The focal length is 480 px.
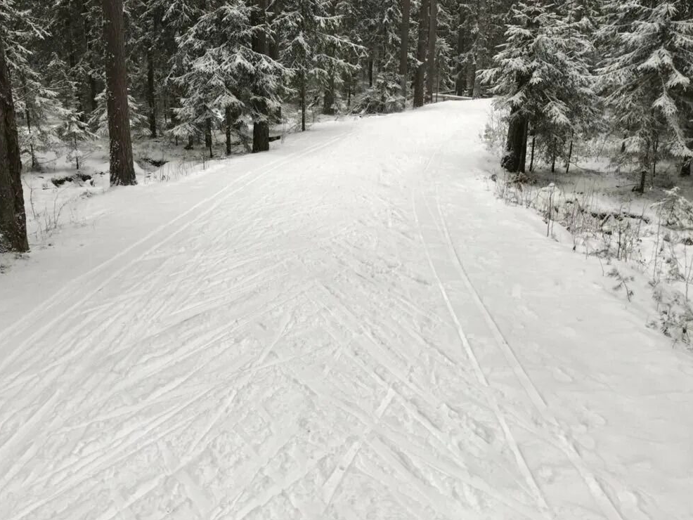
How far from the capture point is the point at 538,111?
1203 cm

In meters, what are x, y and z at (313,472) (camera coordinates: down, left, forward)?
(1.28, 0.20, 2.86)

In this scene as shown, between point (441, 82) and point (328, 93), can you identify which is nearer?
point (328, 93)

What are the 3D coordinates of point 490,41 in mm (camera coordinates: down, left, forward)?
(-15979, -10522, 36296)

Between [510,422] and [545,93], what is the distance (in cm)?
1043

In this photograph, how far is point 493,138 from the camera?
15.4 m

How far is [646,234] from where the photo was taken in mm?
8736

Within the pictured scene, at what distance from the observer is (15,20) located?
1350 cm

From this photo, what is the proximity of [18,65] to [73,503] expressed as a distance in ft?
46.8

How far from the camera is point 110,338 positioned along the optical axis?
14.6ft

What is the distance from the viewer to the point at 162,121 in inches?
884

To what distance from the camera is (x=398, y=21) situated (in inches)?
1201

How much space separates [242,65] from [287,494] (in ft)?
46.3

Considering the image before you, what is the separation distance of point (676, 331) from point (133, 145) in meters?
18.7

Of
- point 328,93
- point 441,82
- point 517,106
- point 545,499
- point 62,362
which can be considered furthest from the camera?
point 441,82

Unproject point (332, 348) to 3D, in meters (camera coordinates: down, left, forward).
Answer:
(0.79, 0.13, 4.25)

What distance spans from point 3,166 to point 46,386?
172 inches

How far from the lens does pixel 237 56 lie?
1430 cm

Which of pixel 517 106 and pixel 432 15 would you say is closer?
pixel 517 106

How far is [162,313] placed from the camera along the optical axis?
4.92m

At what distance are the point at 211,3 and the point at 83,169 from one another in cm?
678

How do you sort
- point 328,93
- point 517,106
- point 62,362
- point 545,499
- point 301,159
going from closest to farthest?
point 545,499 → point 62,362 → point 517,106 → point 301,159 → point 328,93
